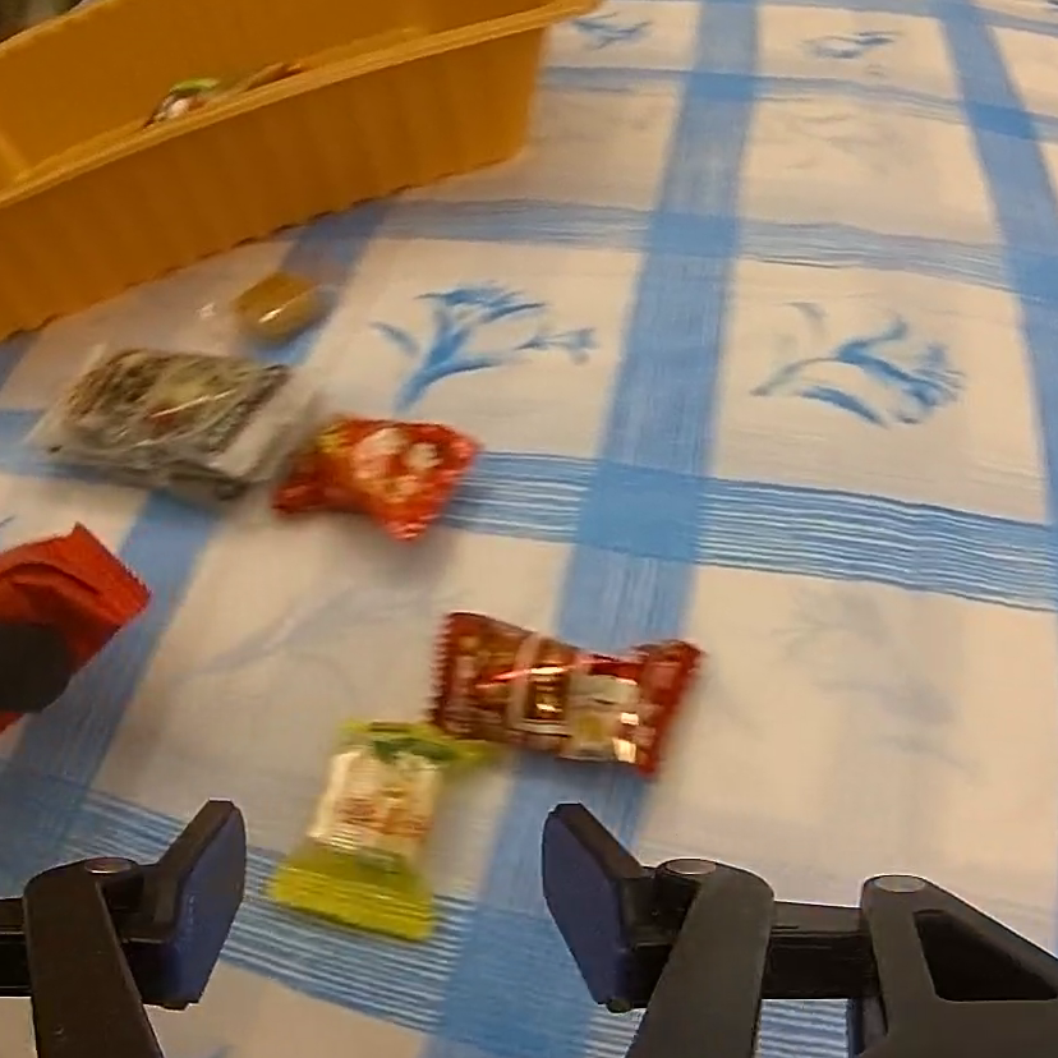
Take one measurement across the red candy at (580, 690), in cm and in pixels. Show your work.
True size ≈ 4.9 cm
Edges: (435, 661), (674, 710)
Apparent size = √((674 − 435)² + (710 − 661)²) = 244 px
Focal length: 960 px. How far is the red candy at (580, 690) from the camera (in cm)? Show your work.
Depth = focal length × true size / apparent size = 960 × 4.9 / 244 = 19.3 cm
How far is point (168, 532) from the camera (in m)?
0.251
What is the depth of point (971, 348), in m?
0.223
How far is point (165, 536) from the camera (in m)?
0.250
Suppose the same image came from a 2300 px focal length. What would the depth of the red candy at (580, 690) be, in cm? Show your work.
Depth = focal length × true size / apparent size = 2300 × 4.9 / 244 = 46.2 cm
